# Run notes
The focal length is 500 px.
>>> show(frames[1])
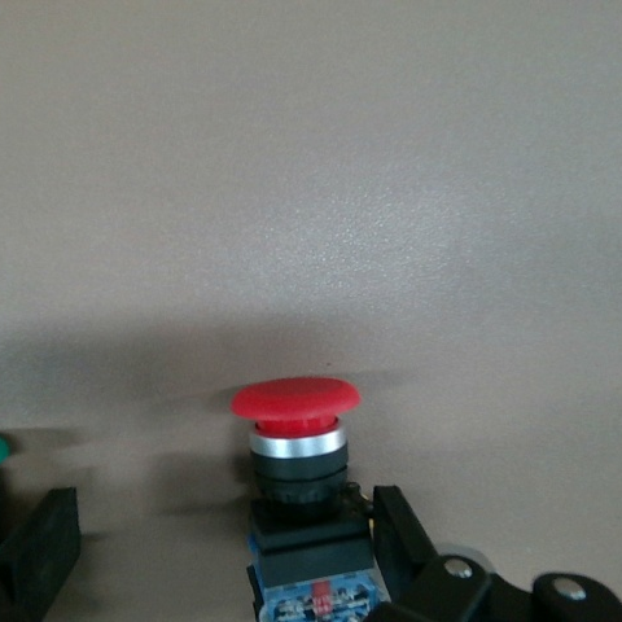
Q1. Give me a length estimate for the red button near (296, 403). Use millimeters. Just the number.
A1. 38

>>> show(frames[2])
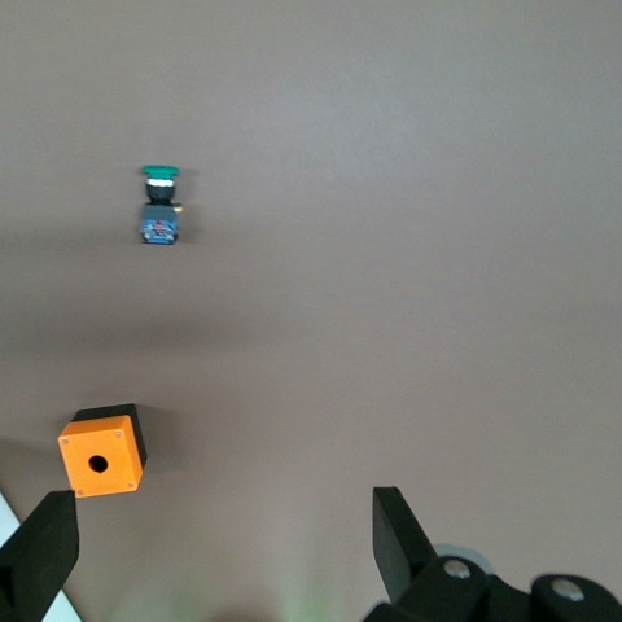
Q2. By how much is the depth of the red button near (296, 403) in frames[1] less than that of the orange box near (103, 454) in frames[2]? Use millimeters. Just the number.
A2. 398

